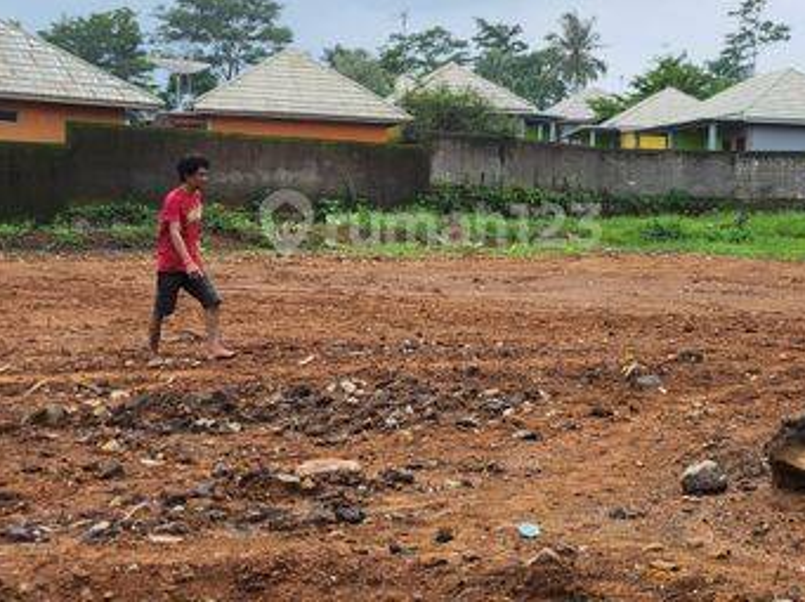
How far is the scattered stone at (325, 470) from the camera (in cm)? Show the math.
Endpoints: (294, 470), (364, 467)
Actual span ≈ 28.4 cm
Apparent span = √((364 − 294)² + (470 − 467)²) = 70 px
Focal length ≈ 1220 px
Distance from the camera = focal length × actual span ÷ apparent span = 1220 × 28.4 ÷ 70 = 495.0 cm
